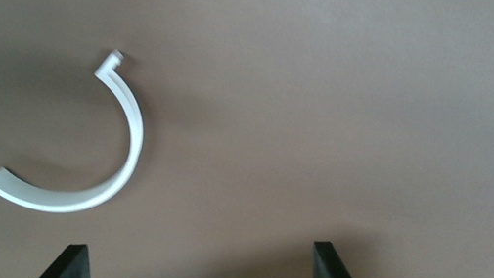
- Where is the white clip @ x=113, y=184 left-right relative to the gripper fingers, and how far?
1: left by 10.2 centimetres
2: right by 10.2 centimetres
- 1
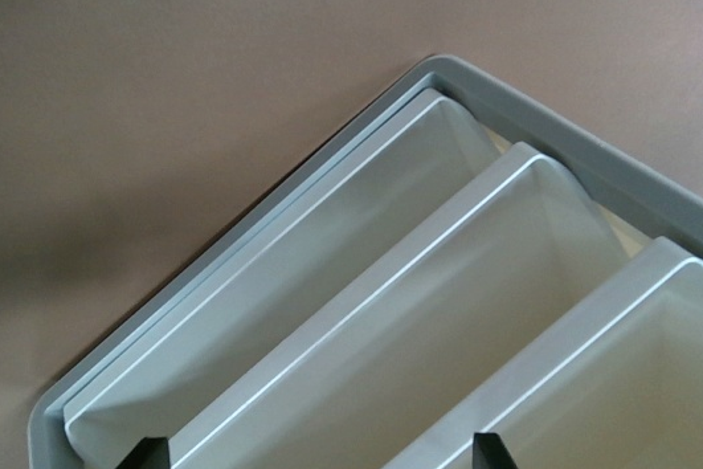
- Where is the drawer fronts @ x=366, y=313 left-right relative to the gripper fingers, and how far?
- Right by 1.4 centimetres.
